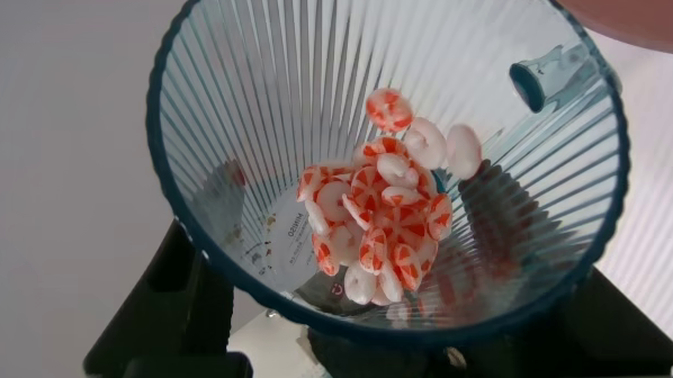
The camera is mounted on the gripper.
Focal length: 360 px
| the pink bowl at pixel [645, 9] distance from viewpoint | 11.6 cm. |
| distance the point at [652, 99] to the point at [108, 95] | 44.0 cm. |
| the point at [108, 95] camera range | 37.3 cm. |
| the point at [21, 41] observed depth | 34.9 cm. |
| further back: the point at [653, 261] or the point at [62, 206] | The point at [62, 206]. |
| the point at [83, 36] to the point at [652, 99] depth separation | 18.5 cm. |
| viewer distance to the point at [646, 191] | 19.8 cm. |
